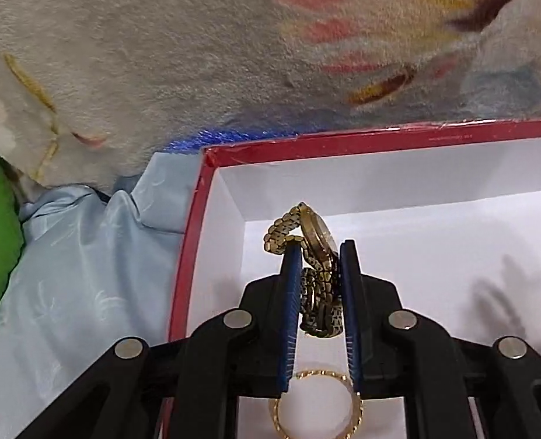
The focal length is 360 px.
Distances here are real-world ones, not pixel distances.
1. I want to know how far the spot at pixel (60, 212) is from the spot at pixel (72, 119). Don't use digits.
Fourteen centimetres
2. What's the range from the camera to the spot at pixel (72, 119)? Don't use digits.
Twenty-eight centimetres
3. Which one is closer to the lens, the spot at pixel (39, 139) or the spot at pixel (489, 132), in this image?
The spot at pixel (489, 132)
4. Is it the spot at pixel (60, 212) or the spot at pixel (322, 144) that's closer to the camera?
The spot at pixel (322, 144)
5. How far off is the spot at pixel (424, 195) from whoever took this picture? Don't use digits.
Twenty-six centimetres
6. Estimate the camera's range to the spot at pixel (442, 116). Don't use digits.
Twenty-seven centimetres
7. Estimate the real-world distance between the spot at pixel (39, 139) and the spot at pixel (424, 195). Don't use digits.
Thirty-six centimetres
